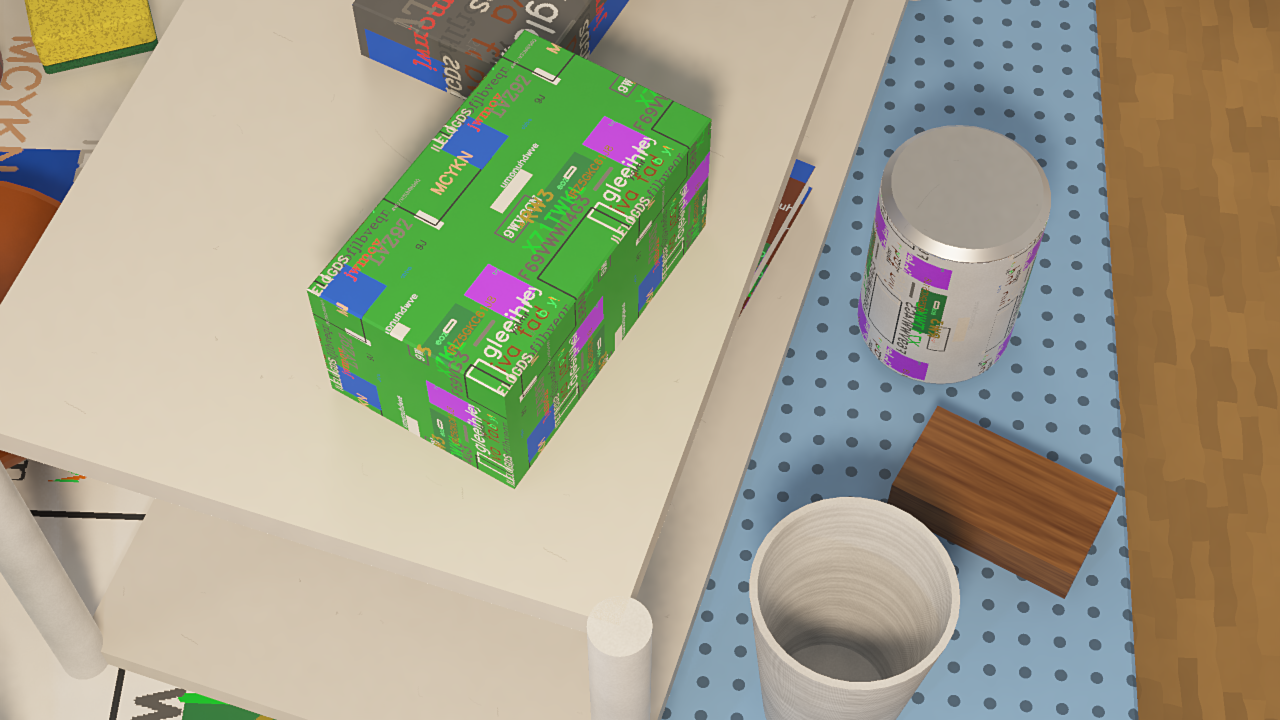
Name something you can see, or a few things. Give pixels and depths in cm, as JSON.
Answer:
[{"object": "can", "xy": [951, 252], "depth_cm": 82.0}, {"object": "cup", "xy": [849, 610], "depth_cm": 81.3}]

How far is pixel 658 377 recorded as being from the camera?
2.176ft

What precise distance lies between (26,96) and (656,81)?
1.381 feet

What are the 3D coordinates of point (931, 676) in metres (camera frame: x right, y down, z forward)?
(0.126, 0.137, 0.835)

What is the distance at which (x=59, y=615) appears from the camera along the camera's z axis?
0.778m

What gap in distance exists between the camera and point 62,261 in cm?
68.7

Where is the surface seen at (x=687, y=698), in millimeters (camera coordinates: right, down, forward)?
(20, 146, 829)

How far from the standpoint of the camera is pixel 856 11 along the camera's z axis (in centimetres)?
101.2

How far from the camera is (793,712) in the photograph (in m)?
0.764

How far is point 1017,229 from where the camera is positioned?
824 mm

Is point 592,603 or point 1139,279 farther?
point 1139,279

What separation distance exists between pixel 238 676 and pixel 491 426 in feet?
0.875

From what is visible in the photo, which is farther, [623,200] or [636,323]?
[636,323]

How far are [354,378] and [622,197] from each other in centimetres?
10.8

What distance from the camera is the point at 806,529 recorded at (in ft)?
2.486

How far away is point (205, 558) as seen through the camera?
84.6 centimetres

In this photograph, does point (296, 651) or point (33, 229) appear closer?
point (296, 651)

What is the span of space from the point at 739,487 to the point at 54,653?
0.306m
